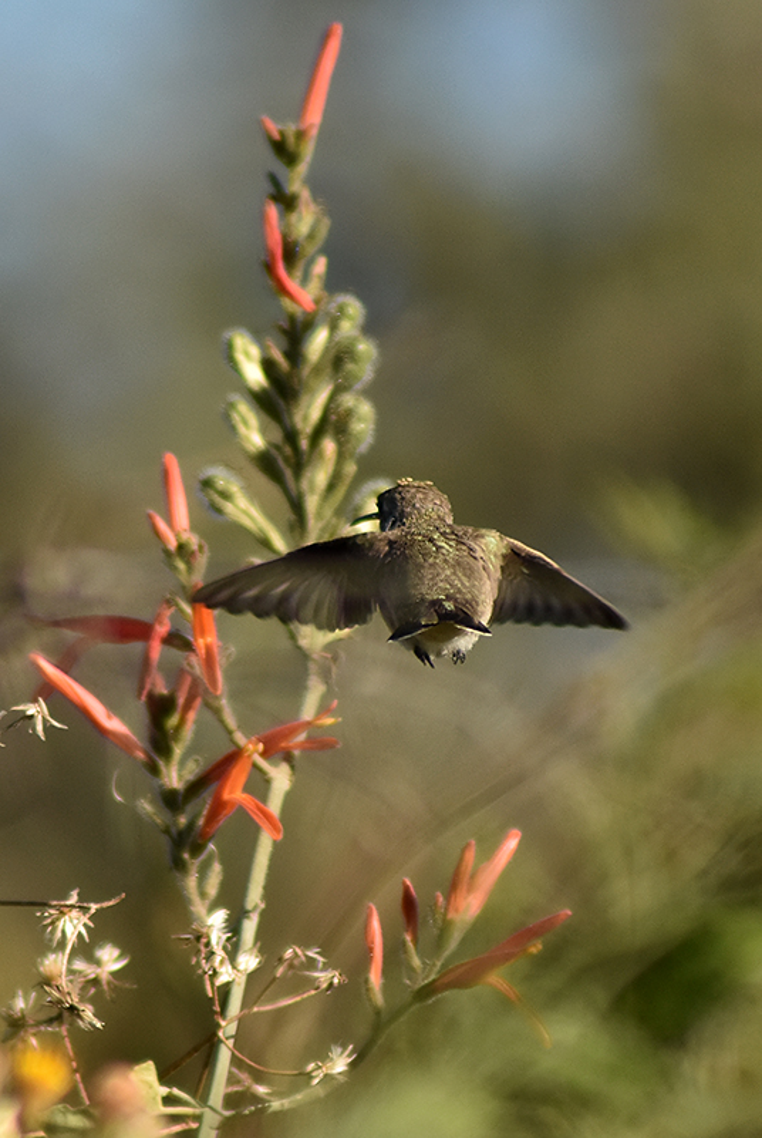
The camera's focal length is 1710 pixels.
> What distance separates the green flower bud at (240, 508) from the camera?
around 40.8 cm
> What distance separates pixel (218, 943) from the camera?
around 35.2 cm
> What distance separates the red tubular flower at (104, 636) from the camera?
around 39.6 cm
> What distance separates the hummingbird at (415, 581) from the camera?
around 41.9 cm
